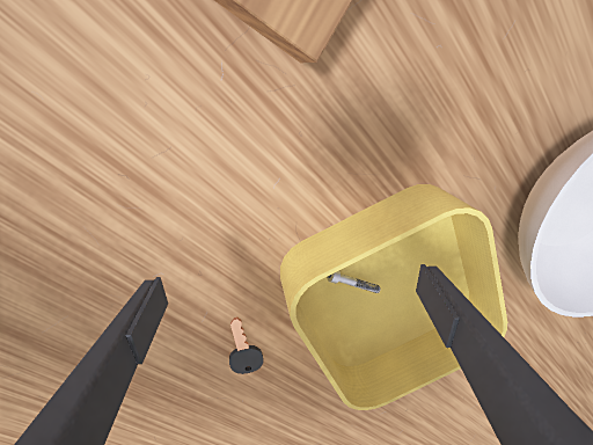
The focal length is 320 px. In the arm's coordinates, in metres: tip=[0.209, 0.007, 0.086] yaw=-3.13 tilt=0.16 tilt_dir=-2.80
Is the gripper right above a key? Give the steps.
Key: at (243, 351)
Going straight down, the gripper lands at: (268, 202)
Offset right in the picture ≈ -0.022 m
Offset up in the picture ≈ -0.095 m
Picture right, in the arm's axes = (cos(yaw), sin(yaw)) = (cos(-3.13), sin(-3.13)) = (-1.000, -0.012)
Picture up, in the arm's axes = (-sin(yaw), cos(yaw)) = (0.012, -1.000)
Move = offset right · picture right + offset up · picture up = -0.022 · (-1.000, -0.012) + (-0.095) · (0.012, -1.000) = (0.021, 0.095) m
New position = tip + move = (0.209, 0.007) + (0.021, 0.095) = (0.230, 0.102) m
Length of the move = √(0.021² + 0.095²) = 0.097 m
Lined up (within 0.02 m)? 0.097 ≥ 0.02, so no
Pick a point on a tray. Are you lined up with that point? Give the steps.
Tray: at (392, 321)
Going straight down, the gripper lands at: (268, 202)
Offset right in the picture ≈ 0.074 m
Offset up in the picture ≈ -0.091 m
Picture right, in the arm's axes = (cos(yaw), sin(yaw)) = (cos(-3.13), sin(-3.13)) = (-1.000, -0.012)
Picture up, in the arm's axes = (-sin(yaw), cos(yaw)) = (0.012, -1.000)
Move = offset right · picture right + offset up · picture up = 0.074 · (-1.000, -0.012) + (-0.091) · (0.012, -1.000) = (-0.075, 0.090) m
New position = tip + move = (0.209, 0.007) + (-0.075, 0.090) = (0.134, 0.097) m
Length of the move = √((-0.075)² + 0.090²) = 0.117 m
Lined up (within 0.02 m)? 0.117 ≥ 0.02, so no
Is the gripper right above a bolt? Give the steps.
Bolt: at (352, 282)
Going straight down, the gripper lands at: (268, 202)
Offset right in the picture ≈ 0.042 m
Offset up in the picture ≈ -0.049 m
Picture right, in the arm's axes = (cos(yaw), sin(yaw)) = (cos(-3.13), sin(-3.13)) = (-1.000, -0.012)
Picture up, in the arm's axes = (-sin(yaw), cos(yaw)) = (0.012, -1.000)
Move = offset right · picture right + offset up · picture up = 0.042 · (-1.000, -0.012) + (-0.049) · (0.012, -1.000) = (-0.043, 0.048) m
New position = tip + move = (0.209, 0.007) + (-0.043, 0.048) = (0.166, 0.055) m
Length of the move = √((-0.043)² + 0.048²) = 0.064 m
Lined up (within 0.02 m)? 0.064 ≥ 0.02, so no
